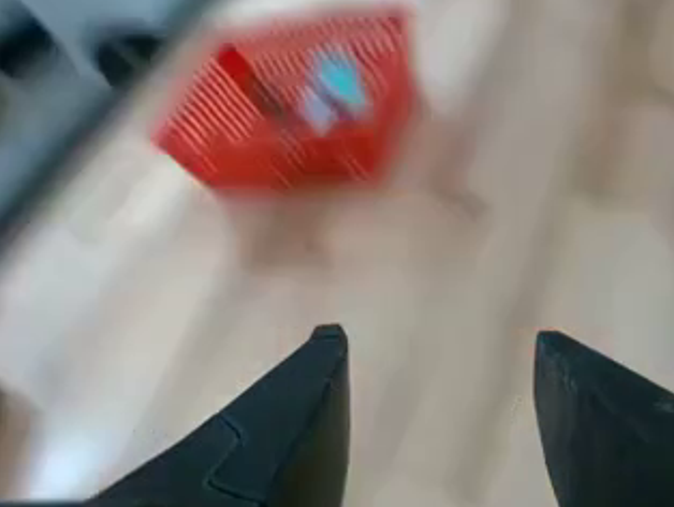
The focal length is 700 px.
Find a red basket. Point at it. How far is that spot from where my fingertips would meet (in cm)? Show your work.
Where the fingertips would meet: at (444, 360), depth ≈ 11.0 cm
Red basket: at (232, 160), depth ≈ 41.1 cm
Ahead = object depth − fingertip depth = 41.1 − 11.0 = 30.1 cm
Right of the fingertips ≈ -9.7 cm
Down from the fingertips ≈ -6.5 cm
Distance = √(ahead² + right² + down²) = √(30.1² + (-9.7)² + (-6.5)²) = 32.3 cm
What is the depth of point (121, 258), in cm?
45.1
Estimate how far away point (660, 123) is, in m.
0.356
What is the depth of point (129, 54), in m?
0.624
